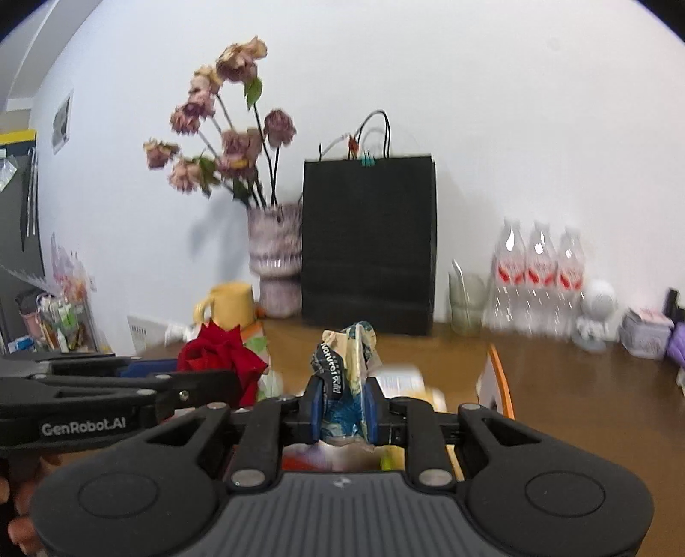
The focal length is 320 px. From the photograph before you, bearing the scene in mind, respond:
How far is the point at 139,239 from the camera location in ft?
3.27

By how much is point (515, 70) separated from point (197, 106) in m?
0.61

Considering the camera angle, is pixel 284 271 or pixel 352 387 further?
pixel 284 271

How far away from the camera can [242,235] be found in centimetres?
80.8

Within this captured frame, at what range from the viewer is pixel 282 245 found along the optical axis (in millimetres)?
636

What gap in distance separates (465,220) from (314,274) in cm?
32.0

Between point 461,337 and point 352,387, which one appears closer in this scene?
point 352,387

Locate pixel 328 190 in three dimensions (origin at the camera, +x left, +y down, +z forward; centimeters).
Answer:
(2.8, -22.0, 56.6)

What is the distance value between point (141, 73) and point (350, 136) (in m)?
0.98

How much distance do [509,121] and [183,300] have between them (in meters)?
1.05

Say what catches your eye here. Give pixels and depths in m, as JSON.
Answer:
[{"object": "black paper bag", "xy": [368, 247], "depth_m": 0.565}, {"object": "rose", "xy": [223, 354], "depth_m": 0.166}]

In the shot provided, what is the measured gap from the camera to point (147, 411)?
0.302 ft

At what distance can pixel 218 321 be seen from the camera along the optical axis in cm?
62.1

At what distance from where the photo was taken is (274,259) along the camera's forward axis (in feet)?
2.11

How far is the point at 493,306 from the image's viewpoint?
0.57 meters

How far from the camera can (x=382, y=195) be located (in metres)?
0.53

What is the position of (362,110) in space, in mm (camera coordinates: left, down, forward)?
(-41, -420, 583)

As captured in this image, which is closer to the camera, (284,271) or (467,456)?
(467,456)
